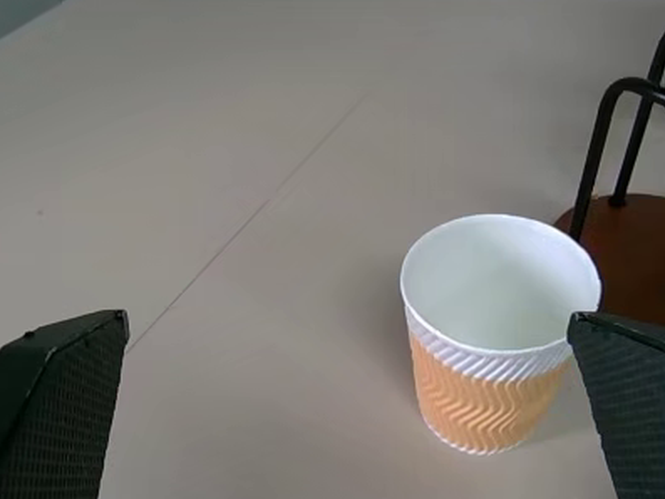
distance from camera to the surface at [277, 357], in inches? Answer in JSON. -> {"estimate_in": 13.4}
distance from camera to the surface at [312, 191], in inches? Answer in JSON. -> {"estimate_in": 17.0}
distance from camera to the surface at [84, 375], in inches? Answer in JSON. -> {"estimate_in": 3.2}
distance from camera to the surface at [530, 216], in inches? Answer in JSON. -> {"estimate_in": 15.6}
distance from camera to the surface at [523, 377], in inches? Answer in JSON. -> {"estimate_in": 9.6}
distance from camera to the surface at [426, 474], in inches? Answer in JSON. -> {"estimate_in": 11.4}
